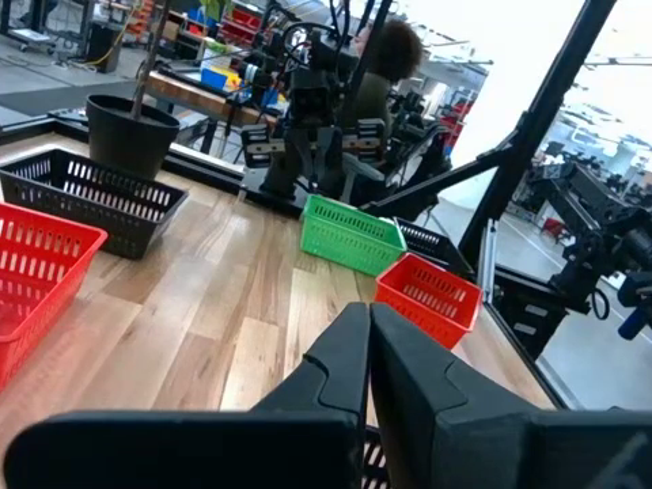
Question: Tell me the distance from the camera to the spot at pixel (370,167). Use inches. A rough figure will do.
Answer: The z-distance from the camera to the spot at pixel (370,167) is 23 inches.

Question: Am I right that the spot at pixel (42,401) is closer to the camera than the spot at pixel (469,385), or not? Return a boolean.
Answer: False

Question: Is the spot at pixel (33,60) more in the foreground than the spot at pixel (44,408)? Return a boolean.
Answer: False

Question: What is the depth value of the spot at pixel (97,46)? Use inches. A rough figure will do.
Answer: The spot at pixel (97,46) sits 179 inches from the camera.

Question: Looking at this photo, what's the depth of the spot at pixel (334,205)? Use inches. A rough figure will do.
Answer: The picture puts the spot at pixel (334,205) at a depth of 28 inches.

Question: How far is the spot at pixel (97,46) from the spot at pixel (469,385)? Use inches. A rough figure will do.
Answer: The 3D distance between the spot at pixel (97,46) and the spot at pixel (469,385) comes to 215 inches.

